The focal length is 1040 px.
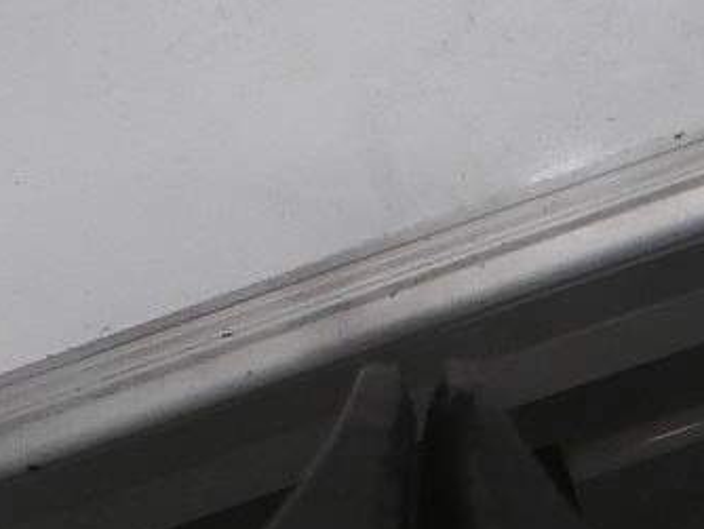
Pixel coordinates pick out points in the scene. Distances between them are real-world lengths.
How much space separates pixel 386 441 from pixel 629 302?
112mm

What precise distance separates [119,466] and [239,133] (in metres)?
0.066

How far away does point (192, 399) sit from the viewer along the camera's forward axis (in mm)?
200

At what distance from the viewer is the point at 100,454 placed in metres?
0.202

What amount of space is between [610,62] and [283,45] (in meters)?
0.063

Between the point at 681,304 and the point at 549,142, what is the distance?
4.0 centimetres

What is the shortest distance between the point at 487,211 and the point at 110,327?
0.075 metres

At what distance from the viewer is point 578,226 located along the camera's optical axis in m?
0.194

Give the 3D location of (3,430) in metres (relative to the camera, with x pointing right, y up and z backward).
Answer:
(-0.065, -0.031, -0.207)

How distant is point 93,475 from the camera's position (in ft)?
0.669

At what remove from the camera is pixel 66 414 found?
0.206 m

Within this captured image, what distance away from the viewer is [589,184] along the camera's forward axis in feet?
0.635

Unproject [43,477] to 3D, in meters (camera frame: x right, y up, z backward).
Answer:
(-0.057, -0.039, -0.204)

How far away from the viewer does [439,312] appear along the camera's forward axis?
0.195 meters

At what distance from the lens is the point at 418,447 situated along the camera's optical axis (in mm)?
102

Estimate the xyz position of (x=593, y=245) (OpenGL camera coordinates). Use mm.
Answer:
(45, 3, -192)

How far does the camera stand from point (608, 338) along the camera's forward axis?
198mm

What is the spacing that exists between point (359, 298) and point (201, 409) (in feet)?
0.115
